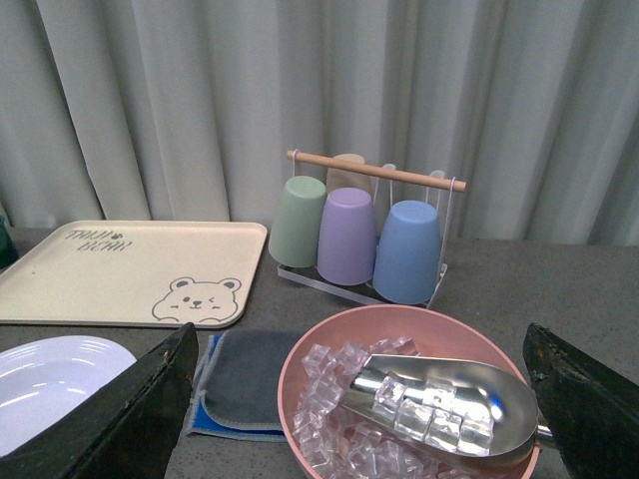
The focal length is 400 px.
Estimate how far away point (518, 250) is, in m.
0.68
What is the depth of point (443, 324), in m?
0.38
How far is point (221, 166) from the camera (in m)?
0.69
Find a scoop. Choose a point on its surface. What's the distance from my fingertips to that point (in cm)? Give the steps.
Where the fingertips would meet: pixel (351, 333), depth ≈ 10.0 cm
Scoop: pixel (486, 388), depth ≈ 30.9 cm
Forward = object depth − fingertip depth = 30.9 − 10.0 = 20.9 cm
Right of the fingertips ≈ 12.2 cm
Down from the fingertips ≈ 9.0 cm
Straight-line distance = √(forward² + right² + down²) = √(20.9² + 12.2² + 9.0²) = 25.8 cm
